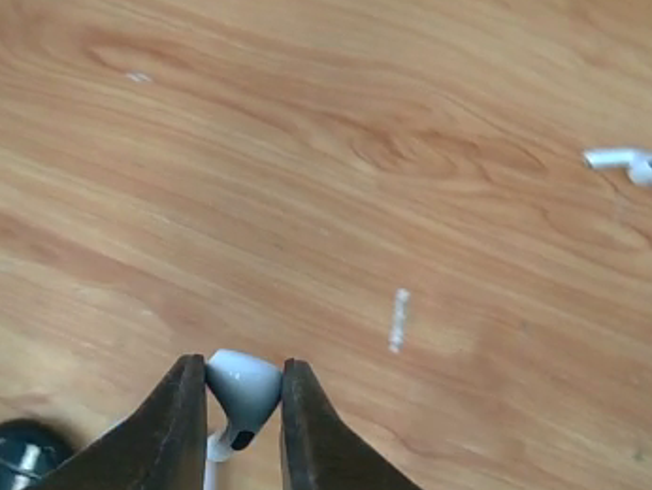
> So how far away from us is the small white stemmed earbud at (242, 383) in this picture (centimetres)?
13.8 cm
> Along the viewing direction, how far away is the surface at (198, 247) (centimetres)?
30.9 cm
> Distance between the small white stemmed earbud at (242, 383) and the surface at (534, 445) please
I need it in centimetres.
19.1 cm
